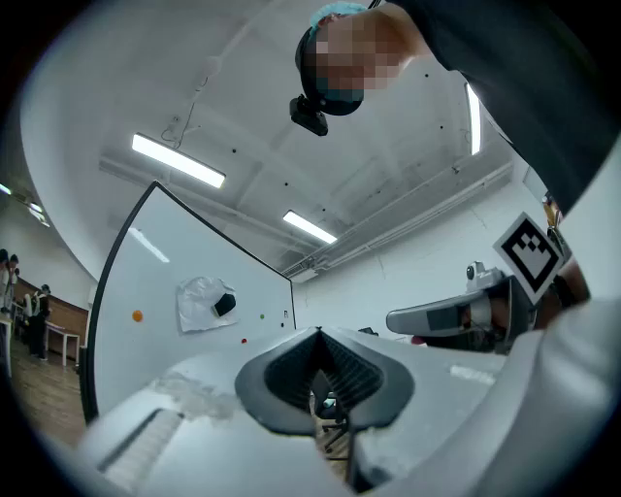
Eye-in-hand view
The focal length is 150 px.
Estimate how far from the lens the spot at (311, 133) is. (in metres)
The depth is 1.93 m.
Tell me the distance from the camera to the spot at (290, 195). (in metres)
Roughly 2.87 m.
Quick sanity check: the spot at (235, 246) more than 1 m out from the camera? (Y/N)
N.
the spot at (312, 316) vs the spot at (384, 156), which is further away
The spot at (312, 316), it's more distant.
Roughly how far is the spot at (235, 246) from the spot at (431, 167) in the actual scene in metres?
roughly 4.14 m
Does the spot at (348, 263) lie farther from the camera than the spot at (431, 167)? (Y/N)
Y.
